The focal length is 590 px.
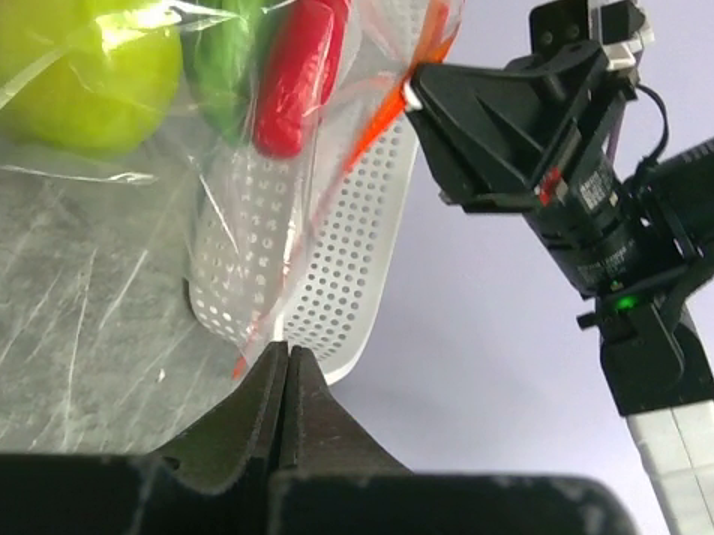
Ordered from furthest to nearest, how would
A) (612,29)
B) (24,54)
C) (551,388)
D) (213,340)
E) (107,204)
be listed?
(551,388), (213,340), (612,29), (107,204), (24,54)

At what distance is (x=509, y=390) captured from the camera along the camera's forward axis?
0.796 meters

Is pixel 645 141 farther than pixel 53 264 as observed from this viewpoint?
Yes

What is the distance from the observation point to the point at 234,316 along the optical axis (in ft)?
1.265

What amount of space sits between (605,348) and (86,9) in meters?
0.332

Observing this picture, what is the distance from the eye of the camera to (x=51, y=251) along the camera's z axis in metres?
0.284

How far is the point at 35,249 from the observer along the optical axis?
0.274m

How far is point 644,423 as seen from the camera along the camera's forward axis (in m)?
0.379

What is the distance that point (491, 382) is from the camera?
0.804 m

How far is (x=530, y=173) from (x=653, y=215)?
105 millimetres

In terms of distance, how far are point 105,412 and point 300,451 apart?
315mm

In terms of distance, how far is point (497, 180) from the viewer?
297 mm

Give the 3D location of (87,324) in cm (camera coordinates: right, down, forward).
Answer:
(-15.2, 3.2, 31.9)

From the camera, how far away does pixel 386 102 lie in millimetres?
263

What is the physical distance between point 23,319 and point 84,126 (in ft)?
0.445

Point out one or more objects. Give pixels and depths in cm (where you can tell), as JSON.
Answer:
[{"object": "green pear", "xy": [65, 51], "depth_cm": 17.0}, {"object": "red chili", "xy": [296, 68]}]

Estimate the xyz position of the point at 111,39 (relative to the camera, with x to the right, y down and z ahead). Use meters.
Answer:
(-0.074, -0.069, 0.174)
